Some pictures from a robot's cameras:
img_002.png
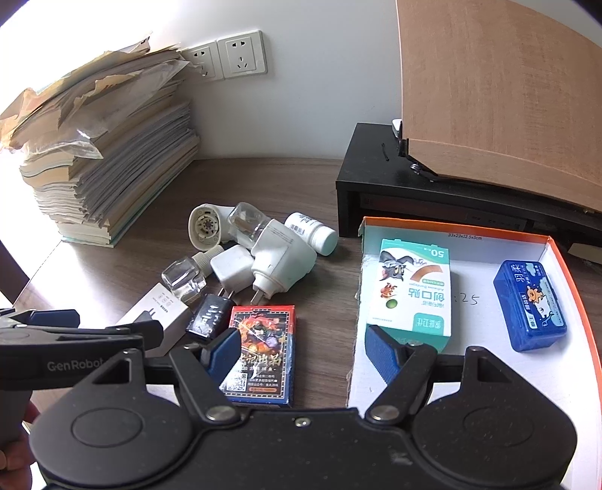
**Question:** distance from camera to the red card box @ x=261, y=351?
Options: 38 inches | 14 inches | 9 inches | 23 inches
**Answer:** 9 inches

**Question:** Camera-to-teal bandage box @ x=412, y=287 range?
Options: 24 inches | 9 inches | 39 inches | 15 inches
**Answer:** 9 inches

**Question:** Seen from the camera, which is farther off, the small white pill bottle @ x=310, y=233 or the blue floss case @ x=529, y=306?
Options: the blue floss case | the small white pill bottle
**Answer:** the small white pill bottle

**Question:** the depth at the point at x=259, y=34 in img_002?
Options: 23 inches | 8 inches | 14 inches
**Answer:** 14 inches

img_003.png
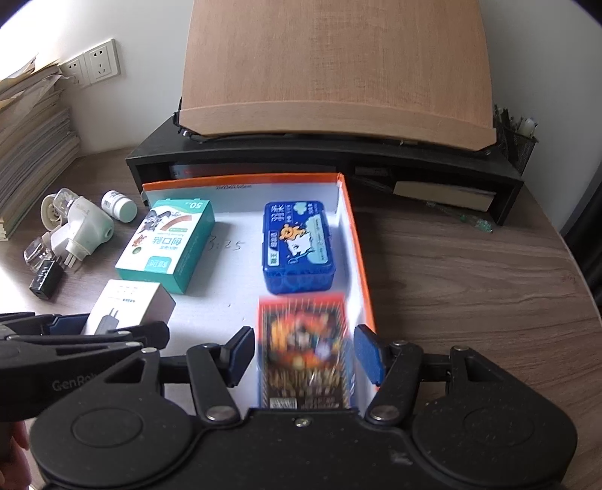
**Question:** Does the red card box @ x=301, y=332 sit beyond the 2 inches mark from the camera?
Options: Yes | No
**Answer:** Yes

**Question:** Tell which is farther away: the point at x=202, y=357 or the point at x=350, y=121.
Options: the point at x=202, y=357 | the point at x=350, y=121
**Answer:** the point at x=350, y=121

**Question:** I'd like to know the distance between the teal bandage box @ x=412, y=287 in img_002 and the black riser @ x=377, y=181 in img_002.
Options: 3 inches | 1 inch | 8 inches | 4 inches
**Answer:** 4 inches

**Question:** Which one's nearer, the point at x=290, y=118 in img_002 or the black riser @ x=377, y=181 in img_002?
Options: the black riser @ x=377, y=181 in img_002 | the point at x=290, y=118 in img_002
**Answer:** the black riser @ x=377, y=181 in img_002

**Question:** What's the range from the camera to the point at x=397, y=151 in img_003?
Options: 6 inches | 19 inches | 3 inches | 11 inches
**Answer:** 11 inches

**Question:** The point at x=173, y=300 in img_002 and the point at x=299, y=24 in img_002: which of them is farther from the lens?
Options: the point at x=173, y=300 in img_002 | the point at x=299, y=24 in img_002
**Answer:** the point at x=299, y=24 in img_002

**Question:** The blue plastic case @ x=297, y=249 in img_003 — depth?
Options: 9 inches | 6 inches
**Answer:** 9 inches

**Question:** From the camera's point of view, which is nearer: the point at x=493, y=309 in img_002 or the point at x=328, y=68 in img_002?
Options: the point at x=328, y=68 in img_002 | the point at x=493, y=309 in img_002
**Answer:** the point at x=493, y=309 in img_002

